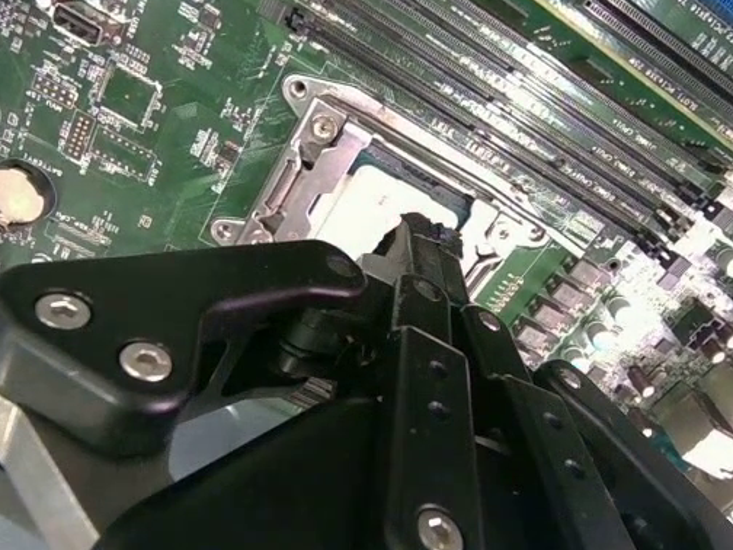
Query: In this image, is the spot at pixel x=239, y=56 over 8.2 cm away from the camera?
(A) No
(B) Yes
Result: (B) Yes
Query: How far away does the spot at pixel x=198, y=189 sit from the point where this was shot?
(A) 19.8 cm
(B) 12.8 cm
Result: (A) 19.8 cm
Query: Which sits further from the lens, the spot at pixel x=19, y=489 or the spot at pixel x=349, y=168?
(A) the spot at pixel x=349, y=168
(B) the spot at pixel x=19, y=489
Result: (A) the spot at pixel x=349, y=168
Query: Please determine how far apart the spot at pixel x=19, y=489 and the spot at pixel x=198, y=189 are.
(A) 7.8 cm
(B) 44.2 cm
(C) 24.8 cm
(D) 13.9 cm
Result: (D) 13.9 cm
